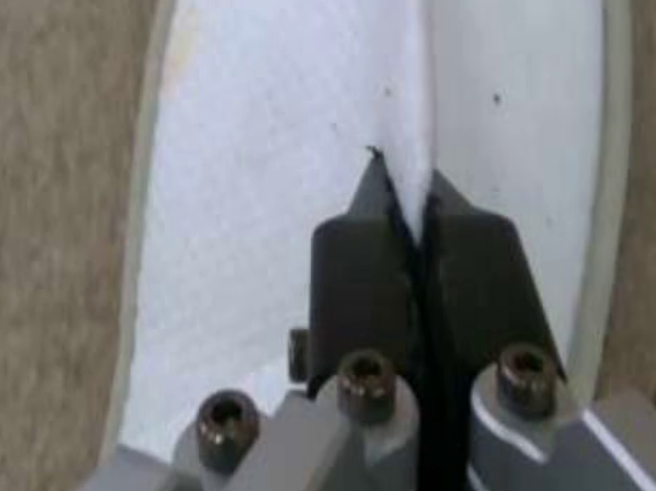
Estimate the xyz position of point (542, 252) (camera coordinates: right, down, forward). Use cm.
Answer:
(4.6, 0.1, 14.7)

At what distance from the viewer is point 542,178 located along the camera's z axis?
14.9 cm

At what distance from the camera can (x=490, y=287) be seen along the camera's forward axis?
11.0 cm

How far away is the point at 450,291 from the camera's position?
110 millimetres

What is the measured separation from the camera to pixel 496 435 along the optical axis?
0.091 m

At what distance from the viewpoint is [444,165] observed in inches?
5.86

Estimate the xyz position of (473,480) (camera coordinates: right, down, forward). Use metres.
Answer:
(0.020, 0.024, 0.096)

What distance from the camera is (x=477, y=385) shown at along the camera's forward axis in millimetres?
96

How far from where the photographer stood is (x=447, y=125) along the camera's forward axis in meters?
0.147

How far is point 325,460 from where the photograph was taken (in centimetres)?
7.9

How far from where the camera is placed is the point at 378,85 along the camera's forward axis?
145mm
